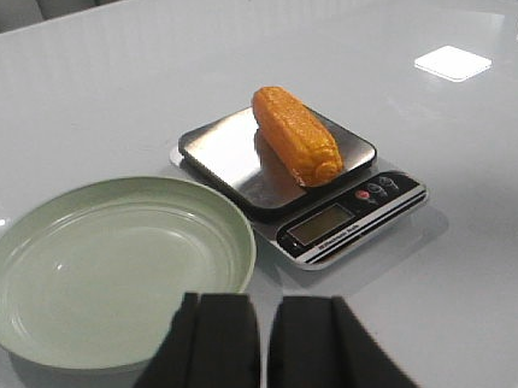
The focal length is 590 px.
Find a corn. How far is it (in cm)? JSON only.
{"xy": [302, 142], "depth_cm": 46.2}
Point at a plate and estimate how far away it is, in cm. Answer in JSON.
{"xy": [80, 289], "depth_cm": 44.0}
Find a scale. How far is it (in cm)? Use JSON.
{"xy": [316, 225], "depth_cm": 46.2}
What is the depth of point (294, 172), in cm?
47.3
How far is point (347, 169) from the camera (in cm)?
49.8
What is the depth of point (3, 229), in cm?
51.3
